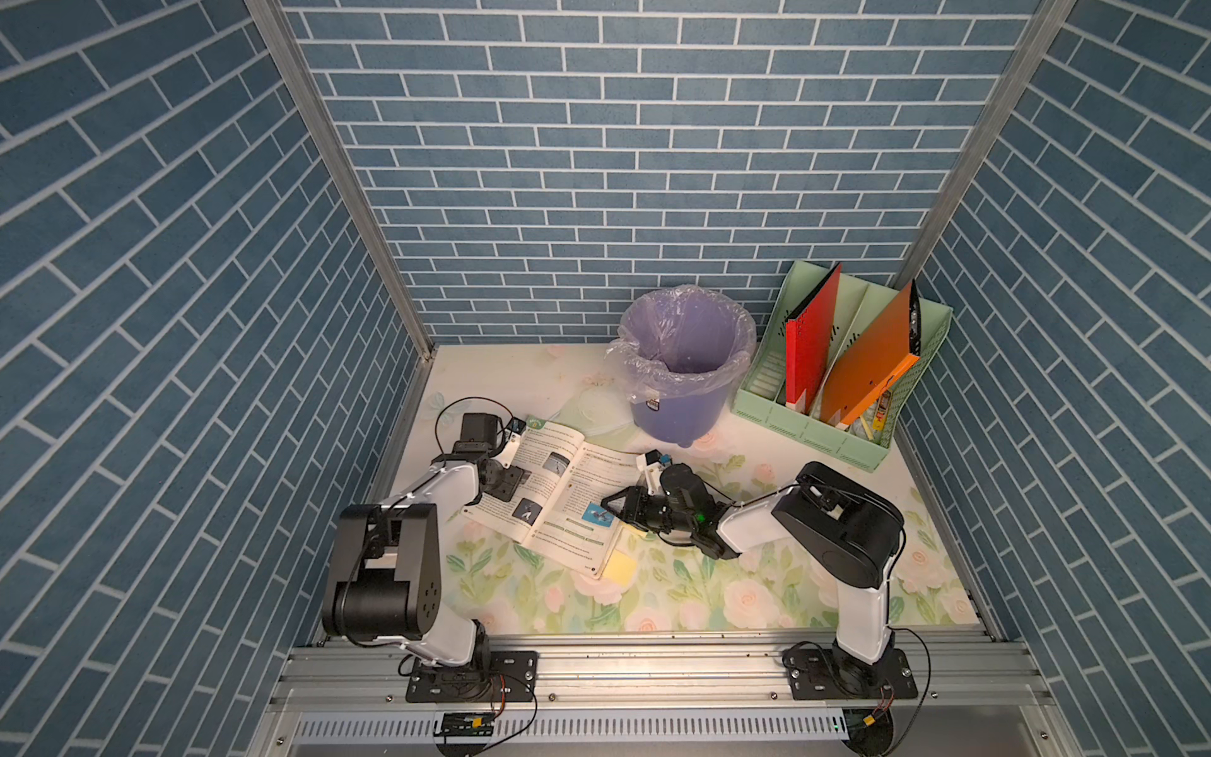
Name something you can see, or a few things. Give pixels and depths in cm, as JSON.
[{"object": "lower yellow sticky note", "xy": [620, 569], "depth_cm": 86.5}, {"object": "green file organizer rack", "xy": [853, 305], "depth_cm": 102.8}, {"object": "clear plastic bin liner", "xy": [675, 340], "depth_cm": 102.5}, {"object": "orange folder", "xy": [889, 345], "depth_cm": 80.1}, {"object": "red folder", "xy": [809, 329], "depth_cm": 88.4}, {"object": "aluminium front rail", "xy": [663, 696], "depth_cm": 74.1}]
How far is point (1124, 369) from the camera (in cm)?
62.4
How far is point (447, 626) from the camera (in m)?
0.58
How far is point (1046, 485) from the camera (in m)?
0.74
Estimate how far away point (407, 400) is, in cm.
117.8
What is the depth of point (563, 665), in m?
0.77
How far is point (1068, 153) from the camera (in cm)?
70.4
